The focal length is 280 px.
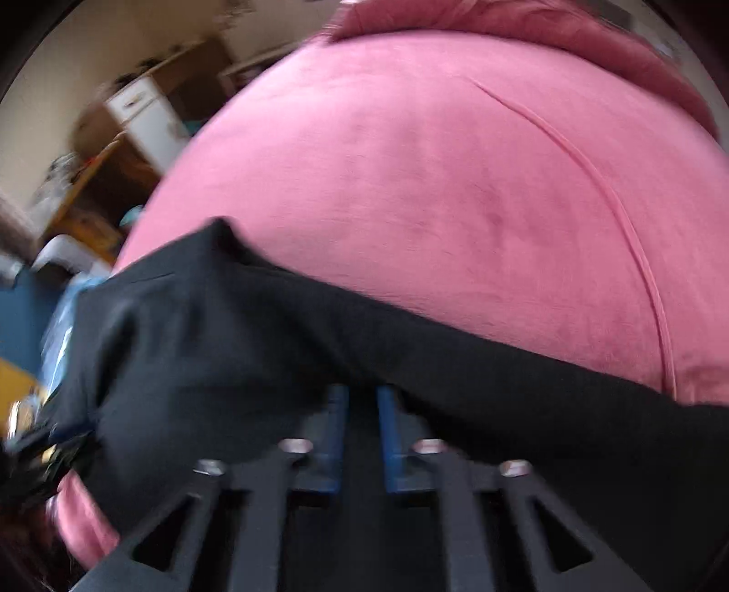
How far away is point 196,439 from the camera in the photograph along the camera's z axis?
122mm

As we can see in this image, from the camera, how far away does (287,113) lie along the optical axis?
0.274 m

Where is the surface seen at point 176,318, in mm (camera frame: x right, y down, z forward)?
(-117, 0, 149)

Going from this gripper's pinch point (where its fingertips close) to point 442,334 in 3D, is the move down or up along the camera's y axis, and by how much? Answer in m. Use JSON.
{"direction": "up", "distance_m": 0.030}

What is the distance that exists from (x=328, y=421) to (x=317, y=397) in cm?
3.5

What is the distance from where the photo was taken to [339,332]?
0.123 meters

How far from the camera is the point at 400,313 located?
0.118 metres

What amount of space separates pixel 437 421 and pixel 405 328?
42 mm

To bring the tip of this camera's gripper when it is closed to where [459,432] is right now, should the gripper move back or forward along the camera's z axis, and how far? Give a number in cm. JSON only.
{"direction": "back", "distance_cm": 2.2}

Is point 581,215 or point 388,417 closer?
point 388,417

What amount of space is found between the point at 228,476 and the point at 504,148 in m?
0.253

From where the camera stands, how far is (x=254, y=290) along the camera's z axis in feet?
0.440

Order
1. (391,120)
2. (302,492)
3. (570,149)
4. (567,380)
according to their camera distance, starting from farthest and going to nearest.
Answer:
(391,120)
(570,149)
(567,380)
(302,492)

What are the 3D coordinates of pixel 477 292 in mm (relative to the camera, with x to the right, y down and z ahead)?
(56, -13, 129)

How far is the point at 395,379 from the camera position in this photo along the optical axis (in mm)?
114

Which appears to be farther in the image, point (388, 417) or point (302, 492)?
point (388, 417)

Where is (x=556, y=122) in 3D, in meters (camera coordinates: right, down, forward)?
(0.193, -0.194, 0.176)

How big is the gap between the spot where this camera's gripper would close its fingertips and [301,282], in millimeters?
61

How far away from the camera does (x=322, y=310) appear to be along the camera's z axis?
12.6 centimetres

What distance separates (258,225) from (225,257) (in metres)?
0.053

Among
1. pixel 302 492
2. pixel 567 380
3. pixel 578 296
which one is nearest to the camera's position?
pixel 302 492

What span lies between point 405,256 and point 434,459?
0.348 ft

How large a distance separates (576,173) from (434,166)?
0.380 ft

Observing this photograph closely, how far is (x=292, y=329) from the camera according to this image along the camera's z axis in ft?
0.420

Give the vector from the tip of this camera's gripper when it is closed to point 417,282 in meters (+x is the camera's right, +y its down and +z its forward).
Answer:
(0.027, -0.055, 0.010)

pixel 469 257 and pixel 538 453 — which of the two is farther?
pixel 469 257

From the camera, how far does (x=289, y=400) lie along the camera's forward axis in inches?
4.89
